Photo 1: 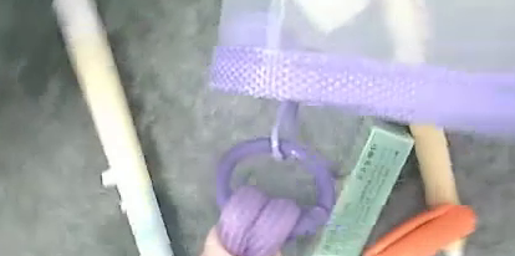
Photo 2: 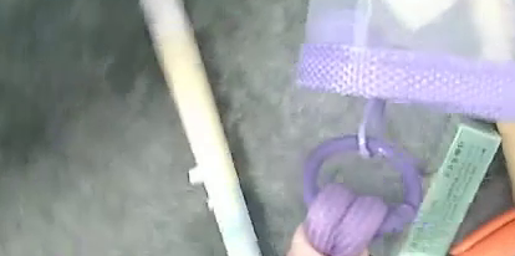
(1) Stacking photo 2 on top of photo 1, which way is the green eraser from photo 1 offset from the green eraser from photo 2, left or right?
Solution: left
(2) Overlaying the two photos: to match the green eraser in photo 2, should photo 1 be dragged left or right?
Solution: right
